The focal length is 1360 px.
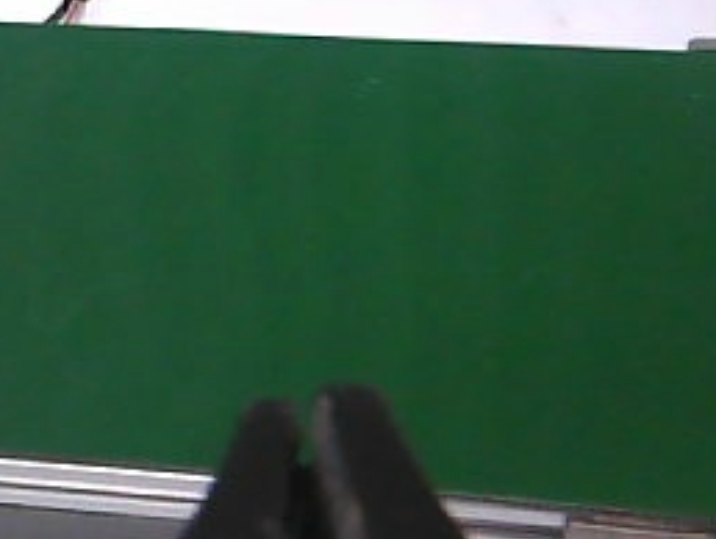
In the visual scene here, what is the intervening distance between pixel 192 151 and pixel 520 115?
92 millimetres

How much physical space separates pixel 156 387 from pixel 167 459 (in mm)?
20

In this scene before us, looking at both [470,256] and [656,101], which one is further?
[656,101]

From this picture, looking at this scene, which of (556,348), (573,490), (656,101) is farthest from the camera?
(656,101)

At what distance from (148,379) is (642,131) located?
0.150 meters

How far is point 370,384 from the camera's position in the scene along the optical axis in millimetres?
329

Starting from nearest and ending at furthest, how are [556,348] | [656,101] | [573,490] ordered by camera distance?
[573,490] < [556,348] < [656,101]

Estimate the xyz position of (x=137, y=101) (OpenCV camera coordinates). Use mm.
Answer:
(-64, -48, 391)

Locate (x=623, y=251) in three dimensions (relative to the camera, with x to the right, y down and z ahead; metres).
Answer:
(0.067, -0.005, 0.351)

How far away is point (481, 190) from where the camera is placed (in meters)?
0.365

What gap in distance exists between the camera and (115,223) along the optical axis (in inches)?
14.32

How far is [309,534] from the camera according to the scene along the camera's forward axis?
0.303 ft

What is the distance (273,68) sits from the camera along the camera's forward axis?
0.397m

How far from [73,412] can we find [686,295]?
0.151 m

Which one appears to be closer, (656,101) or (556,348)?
(556,348)

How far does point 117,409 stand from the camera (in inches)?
12.92

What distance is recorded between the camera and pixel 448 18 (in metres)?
0.510

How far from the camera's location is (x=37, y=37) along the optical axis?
40.9 centimetres

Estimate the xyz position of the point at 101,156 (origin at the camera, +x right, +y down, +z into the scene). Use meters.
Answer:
(-0.072, -0.031, 0.379)

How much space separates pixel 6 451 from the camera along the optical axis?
323 millimetres

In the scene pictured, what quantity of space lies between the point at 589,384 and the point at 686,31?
0.217 m

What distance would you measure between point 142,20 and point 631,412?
275 mm
